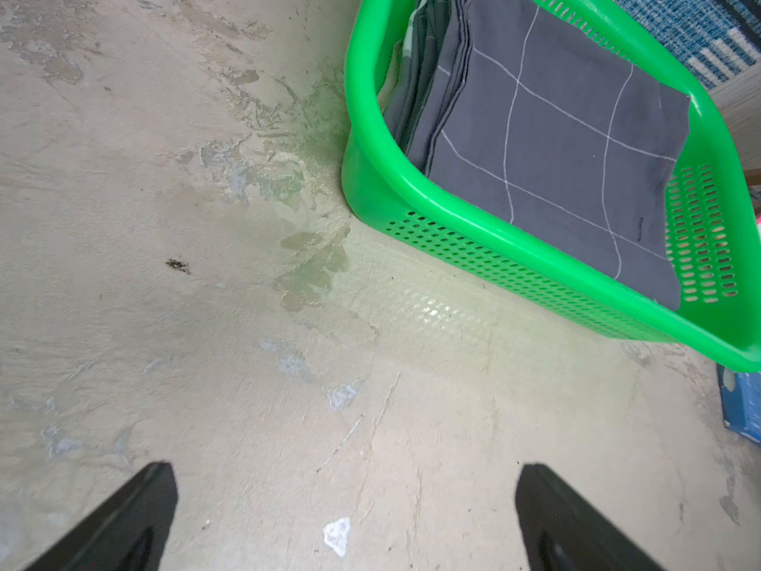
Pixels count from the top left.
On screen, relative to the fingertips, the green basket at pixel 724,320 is higher.
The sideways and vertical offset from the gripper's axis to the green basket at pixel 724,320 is 30 cm right and 7 cm down.
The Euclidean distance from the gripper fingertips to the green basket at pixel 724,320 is 36 cm.
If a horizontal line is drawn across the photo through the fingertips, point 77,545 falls below it.
